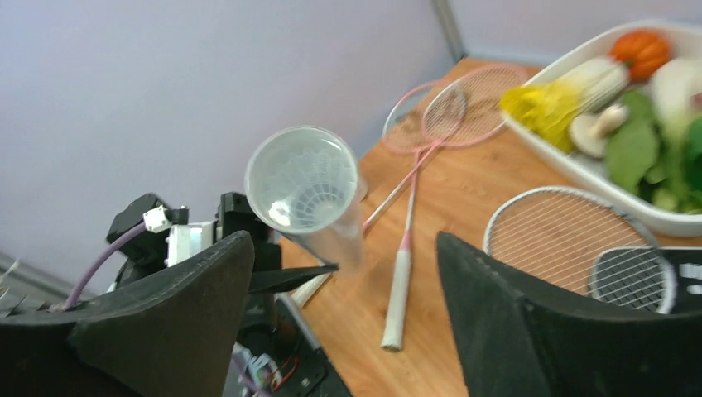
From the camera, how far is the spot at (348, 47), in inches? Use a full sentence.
Relative to the camera, the spot at (348, 47) sits at a depth of 31.3 in.
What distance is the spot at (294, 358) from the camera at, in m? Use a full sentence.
The spot at (294, 358) sits 0.596 m from the camera.
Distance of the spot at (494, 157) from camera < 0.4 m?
No.
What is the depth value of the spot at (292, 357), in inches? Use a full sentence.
The spot at (292, 357) appears at a camera distance of 23.5 in.
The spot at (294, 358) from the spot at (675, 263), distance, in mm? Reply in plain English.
Straight-line distance, the spot at (294, 358) to the spot at (675, 263): 541 mm.
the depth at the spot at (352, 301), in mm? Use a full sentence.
From the viewpoint of this photo, the spot at (352, 301) is 623 mm away.
